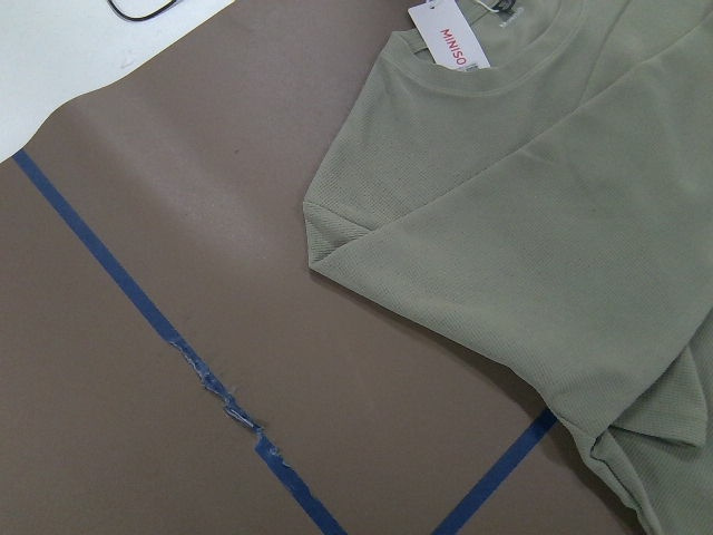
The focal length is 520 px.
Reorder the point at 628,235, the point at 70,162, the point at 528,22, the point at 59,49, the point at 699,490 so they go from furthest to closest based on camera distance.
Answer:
the point at 59,49, the point at 528,22, the point at 70,162, the point at 628,235, the point at 699,490

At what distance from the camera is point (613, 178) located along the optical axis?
0.370 m

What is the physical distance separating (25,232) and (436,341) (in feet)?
0.981

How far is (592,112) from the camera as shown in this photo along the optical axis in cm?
38.9

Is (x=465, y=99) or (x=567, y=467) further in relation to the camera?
(x=465, y=99)

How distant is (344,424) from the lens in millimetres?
322

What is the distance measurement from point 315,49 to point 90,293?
0.254 m

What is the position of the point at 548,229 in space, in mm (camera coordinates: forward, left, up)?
(361, -133, 29)

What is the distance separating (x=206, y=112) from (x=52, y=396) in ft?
0.750

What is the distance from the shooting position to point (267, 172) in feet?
1.255

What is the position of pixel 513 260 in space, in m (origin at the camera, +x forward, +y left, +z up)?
(0.354, -0.106, 0.007)

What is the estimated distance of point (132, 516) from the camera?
305mm

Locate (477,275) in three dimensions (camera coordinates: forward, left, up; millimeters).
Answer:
(350, -81, -4)

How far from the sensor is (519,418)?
1.061ft

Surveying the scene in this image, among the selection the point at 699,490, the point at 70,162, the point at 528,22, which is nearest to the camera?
the point at 699,490

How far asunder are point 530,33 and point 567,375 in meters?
0.278

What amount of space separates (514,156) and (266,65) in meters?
0.207

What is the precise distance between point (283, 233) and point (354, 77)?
144 millimetres

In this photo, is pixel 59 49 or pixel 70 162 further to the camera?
pixel 59 49

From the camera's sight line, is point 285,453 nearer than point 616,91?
Yes

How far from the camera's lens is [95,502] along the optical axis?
1.011 ft

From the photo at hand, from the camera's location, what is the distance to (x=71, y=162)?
15.21 inches

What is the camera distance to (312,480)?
311mm
